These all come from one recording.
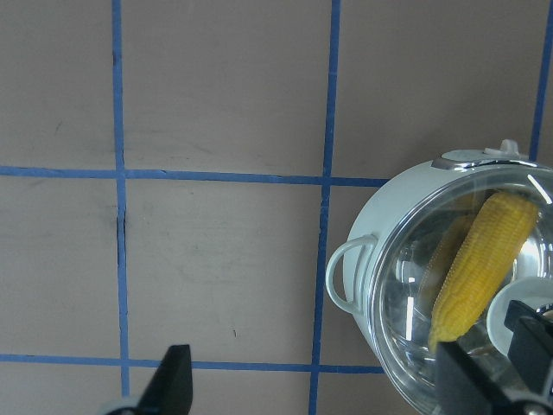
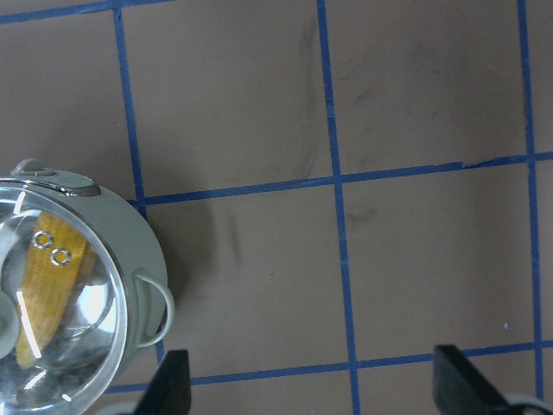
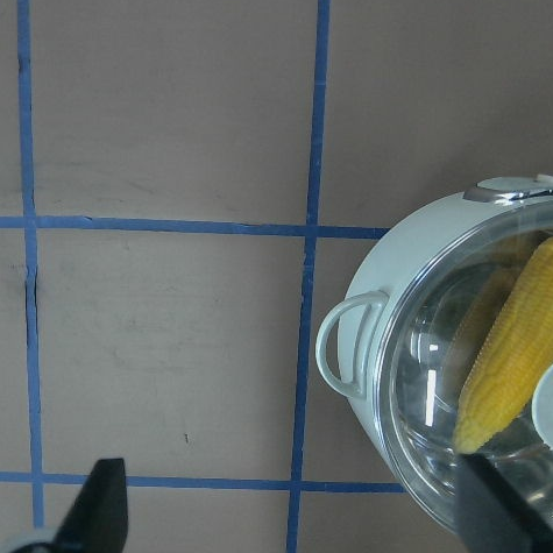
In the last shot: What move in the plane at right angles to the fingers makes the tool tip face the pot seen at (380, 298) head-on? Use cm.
Right by 7.5 cm, up by 2.2 cm.
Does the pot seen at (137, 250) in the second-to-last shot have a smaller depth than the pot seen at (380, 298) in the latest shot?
No.
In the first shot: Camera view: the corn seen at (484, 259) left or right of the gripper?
Right.
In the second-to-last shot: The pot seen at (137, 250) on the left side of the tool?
Yes.
